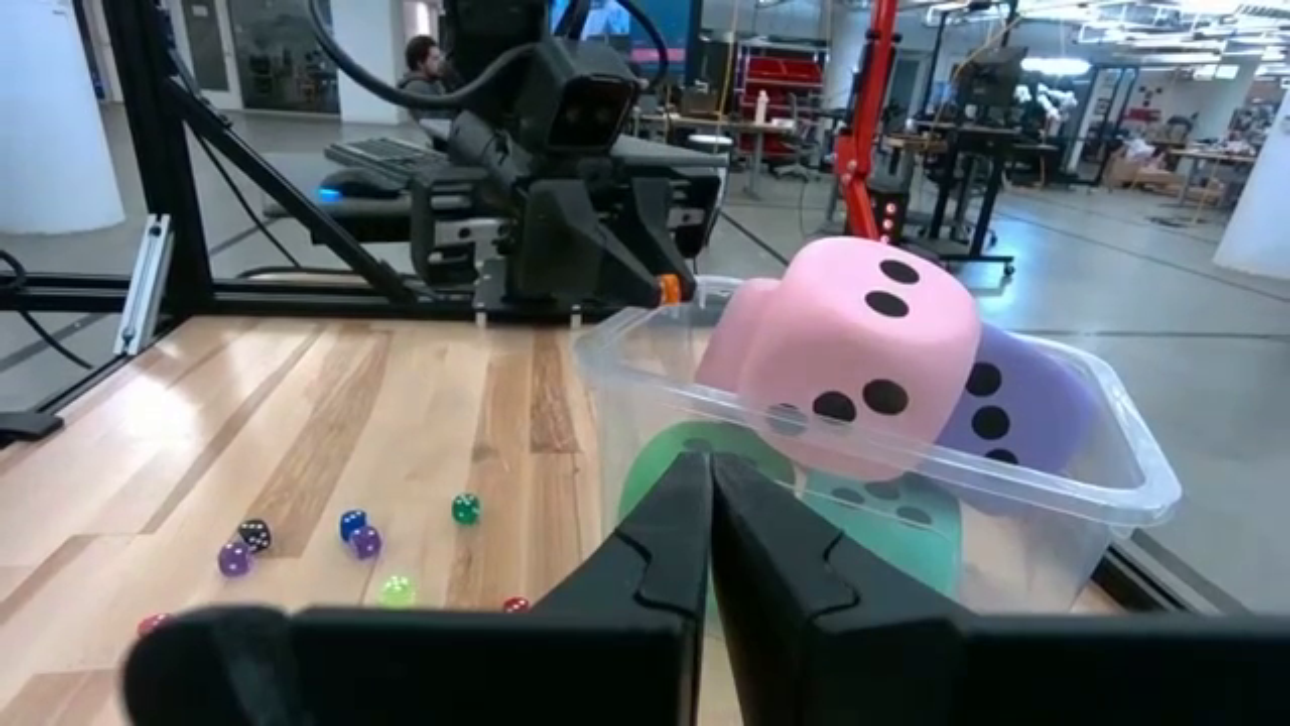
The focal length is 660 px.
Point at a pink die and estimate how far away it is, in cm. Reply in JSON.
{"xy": [861, 341], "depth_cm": 24.8}
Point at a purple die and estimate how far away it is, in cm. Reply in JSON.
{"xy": [365, 541], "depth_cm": 38.6}
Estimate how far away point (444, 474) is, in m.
0.47
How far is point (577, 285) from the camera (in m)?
0.32
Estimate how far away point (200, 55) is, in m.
4.84
